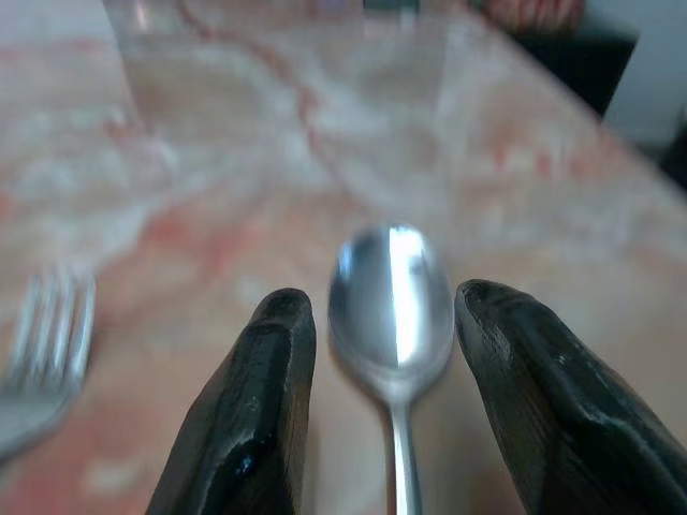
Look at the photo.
<question>Work out how much farther the spot at (520, 209) lies from the camera than the spoon located at (393, 306) does. [inches] Roughly is fine.</question>
<answer>Around 2 inches, I think.</answer>
<question>Work out how much farther the spot at (156, 164) lies from the camera than the spot at (23, 348) does. [inches] Roughly is fine.</question>
<answer>Around 4 inches, I think.</answer>
<question>Work out how much farther the spot at (216, 259) lies from the camera than the spot at (572, 369) does. [inches] Roughly is fine.</question>
<answer>Around 4 inches, I think.</answer>
<question>What's the distance from my viewpoint to the spot at (31, 197)? [inches] Roughly is fine.</question>
<answer>8 inches or so.</answer>
<question>What is the true 3D distance from the spot at (216, 259) to the spot at (293, 363)? [inches] Roughly is fine.</question>
<answer>approx 4 inches</answer>
<question>What's the depth of the spot at (293, 363) in this frame? [inches] Roughly is fine.</question>
<answer>I'd say 3 inches.</answer>
<question>How far do you reckon the spoon located at (393, 306) is from the spot at (572, 369)? [inches] Roughly is fine.</question>
<answer>That's roughly 3 inches.</answer>
<question>What distance is there between the spot at (520, 209) and the spot at (23, 348)? [inches] Roughly is fine.</question>
<answer>I'd say 8 inches.</answer>
